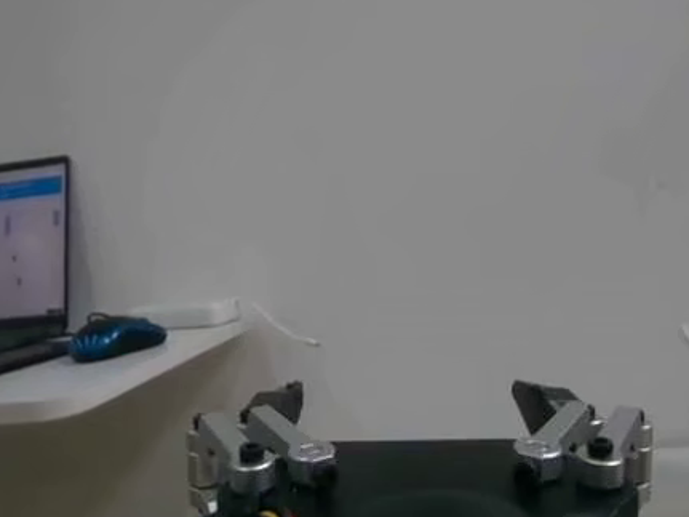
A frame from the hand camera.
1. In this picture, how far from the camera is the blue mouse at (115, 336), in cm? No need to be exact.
51 centimeters.
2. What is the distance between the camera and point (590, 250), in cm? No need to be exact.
62 centimeters.
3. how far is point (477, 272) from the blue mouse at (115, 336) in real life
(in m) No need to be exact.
0.41 meters.
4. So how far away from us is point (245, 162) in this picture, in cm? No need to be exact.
70 centimeters.
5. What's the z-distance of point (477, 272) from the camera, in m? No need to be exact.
0.65 meters.
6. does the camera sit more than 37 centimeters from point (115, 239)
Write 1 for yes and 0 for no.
1
